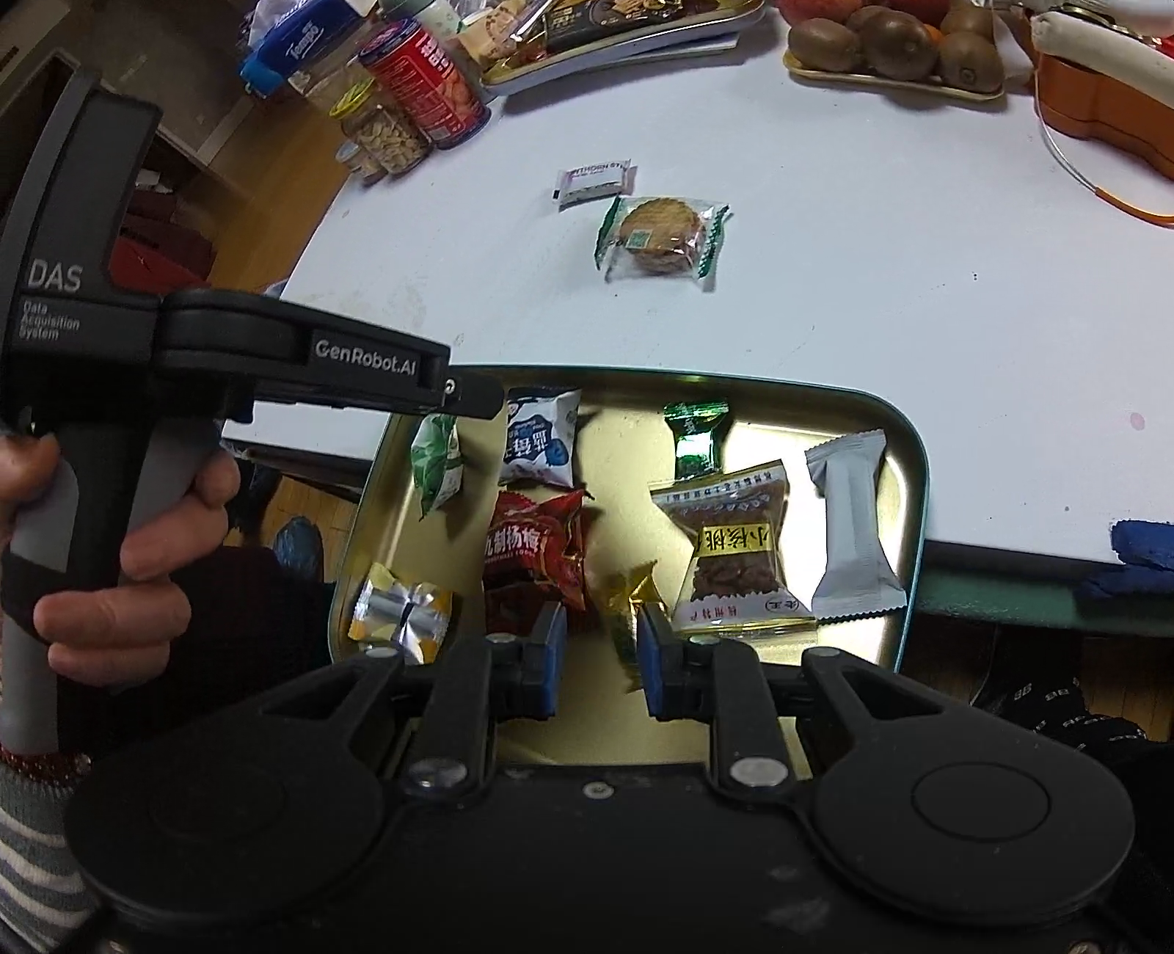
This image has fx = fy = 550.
object width the blue-and-white packet at [538, 440]:
3.8 centimetres.
nearer to lens (the white hawthorn bar at [592, 183] / the blue-and-white packet at [538, 440]):
The blue-and-white packet.
the wrapped round biscuit at [661, 237]-the gold tin tray at [908, 440] closer to camera:
The gold tin tray.
direct distance the blue-and-white packet at [538, 440]–the wrapped round biscuit at [661, 237]:
14.7 centimetres.
